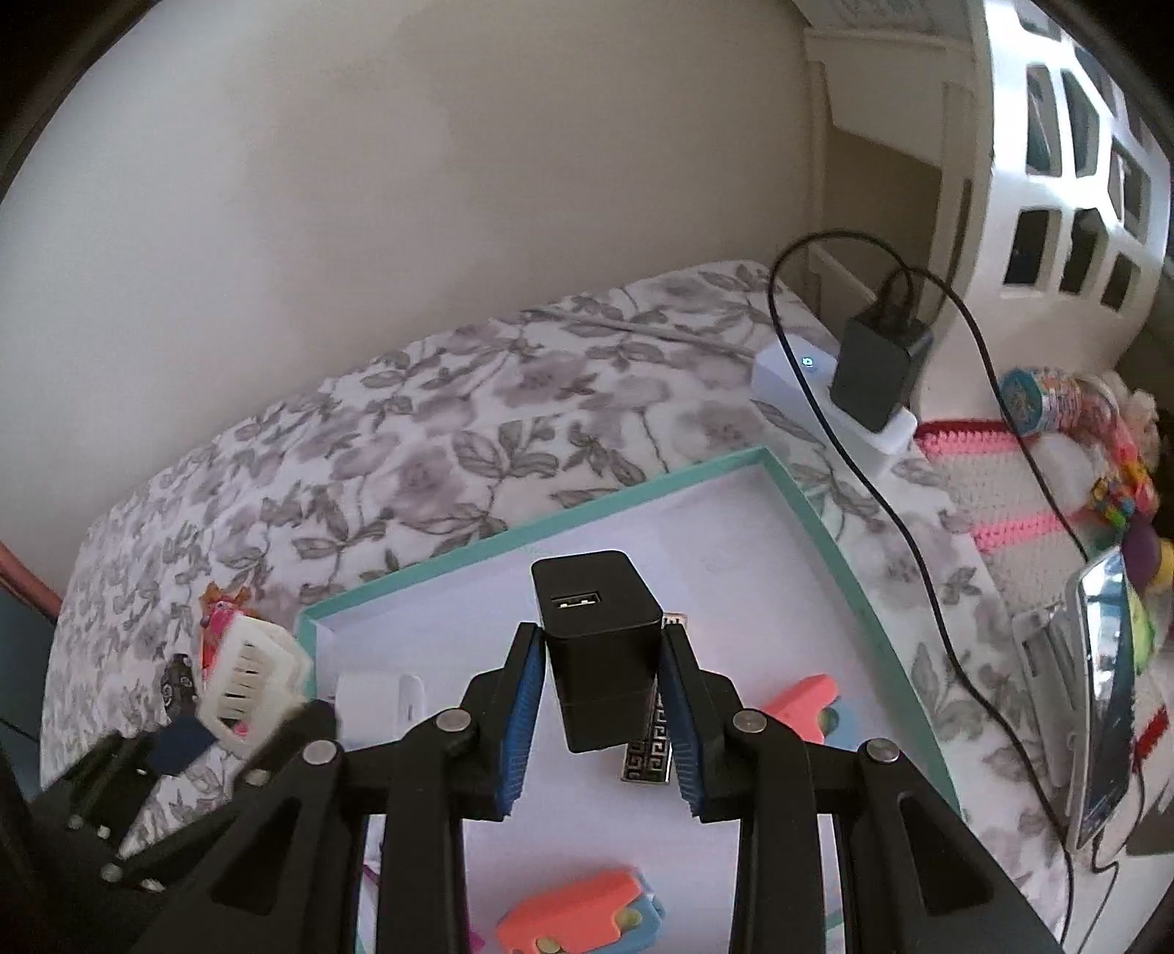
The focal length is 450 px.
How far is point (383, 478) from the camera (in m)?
0.306
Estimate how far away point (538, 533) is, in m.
0.234
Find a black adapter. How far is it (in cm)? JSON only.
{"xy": [601, 617], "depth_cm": 11.5}
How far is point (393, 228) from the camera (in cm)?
35.2
